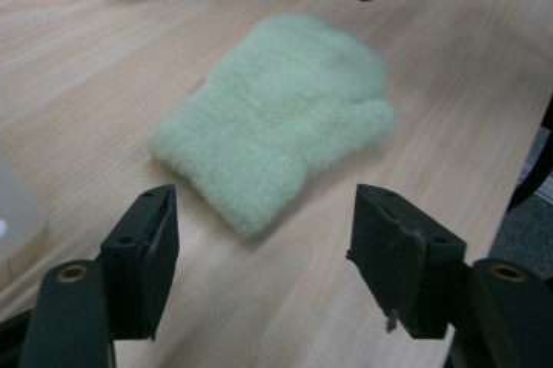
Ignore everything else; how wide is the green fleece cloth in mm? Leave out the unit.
63
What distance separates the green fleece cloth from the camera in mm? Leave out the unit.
135
